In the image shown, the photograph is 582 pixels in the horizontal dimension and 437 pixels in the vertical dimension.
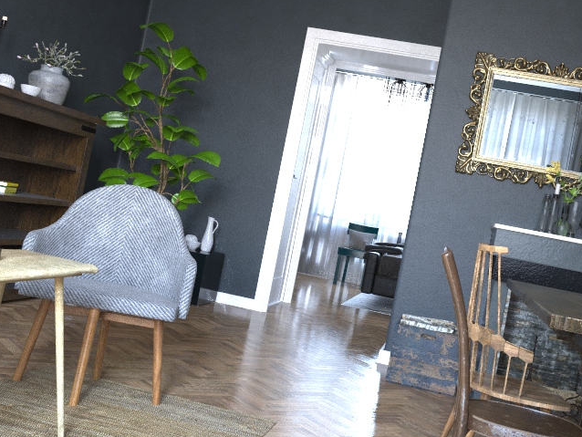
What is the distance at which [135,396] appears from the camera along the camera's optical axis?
322 cm

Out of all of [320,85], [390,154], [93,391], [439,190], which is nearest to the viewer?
[93,391]

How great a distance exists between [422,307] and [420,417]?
52.0 inches

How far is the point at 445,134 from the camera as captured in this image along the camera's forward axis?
16.5ft

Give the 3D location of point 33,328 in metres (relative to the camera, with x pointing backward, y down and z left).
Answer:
(-3.13, 0.42, 0.97)

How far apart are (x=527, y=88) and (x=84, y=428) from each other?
135 inches

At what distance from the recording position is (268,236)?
638 centimetres

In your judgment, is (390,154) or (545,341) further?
(390,154)

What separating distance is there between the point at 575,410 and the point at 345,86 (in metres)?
7.05

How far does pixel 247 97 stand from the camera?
21.3 feet

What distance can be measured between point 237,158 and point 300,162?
725 mm

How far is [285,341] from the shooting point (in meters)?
5.19

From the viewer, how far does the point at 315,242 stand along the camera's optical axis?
431 inches

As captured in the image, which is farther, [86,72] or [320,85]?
[320,85]

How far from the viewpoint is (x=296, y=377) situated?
4164 mm

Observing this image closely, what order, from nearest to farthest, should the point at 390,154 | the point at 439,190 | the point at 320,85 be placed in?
the point at 439,190, the point at 320,85, the point at 390,154

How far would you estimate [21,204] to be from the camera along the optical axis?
5314 mm

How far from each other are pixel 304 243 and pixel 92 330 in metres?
8.09

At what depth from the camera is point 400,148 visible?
35.2ft

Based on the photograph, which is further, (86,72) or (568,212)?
(86,72)

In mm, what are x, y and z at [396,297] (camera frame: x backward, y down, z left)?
(-5078, 497, -662)

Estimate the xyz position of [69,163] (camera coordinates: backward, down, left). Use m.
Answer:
(-5.27, -0.36, 1.43)

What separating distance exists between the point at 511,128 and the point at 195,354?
2.34m
